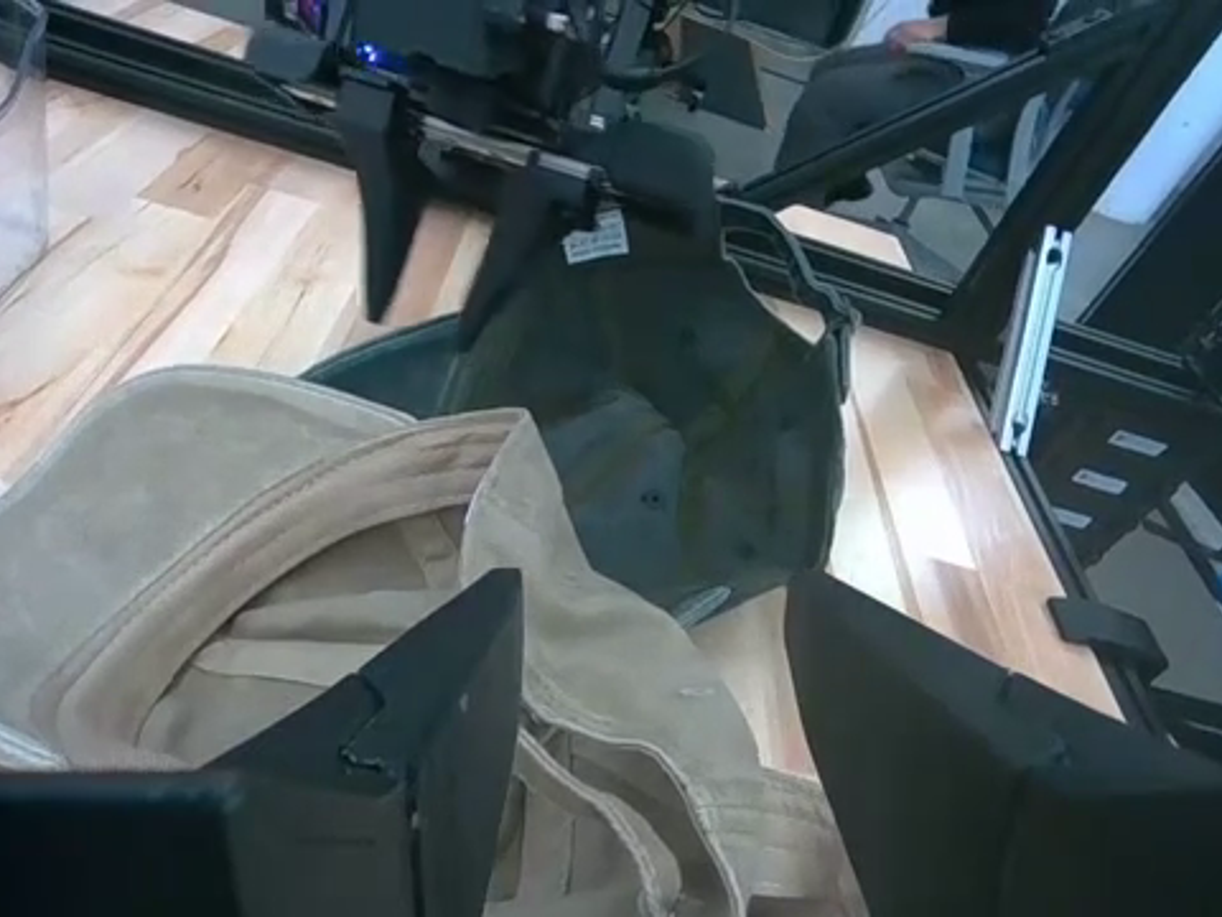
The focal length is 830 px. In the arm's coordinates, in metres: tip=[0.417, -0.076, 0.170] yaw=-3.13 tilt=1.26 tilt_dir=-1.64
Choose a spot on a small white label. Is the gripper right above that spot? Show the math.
Small white label: at (607, 245)
Where the gripper would land: (570, 810)
Error right in the image ≈ 0.019 m
Error up in the image ≈ 0.303 m
Image right, in the arm's axes = (cos(yaw), sin(yaw)) = (cos(-3.13), sin(-3.13)) = (-1.000, -0.012)
Image up, in the arm's axes = (-sin(yaw), cos(yaw)) = (0.012, -1.000)
Move = error right · image right + error up · image up = 0.019 · (-1.000, -0.012) + 0.303 · (0.012, -1.000) = (-0.015, -0.303) m
New position = tip + move = (0.417, -0.076) + (-0.015, -0.303) = (0.402, -0.379) m
Distance to move = √((-0.015)² + (-0.303)²) = 0.303 m
Lined up (within 0.02 m)? 0.303 ≥ 0.02, so no
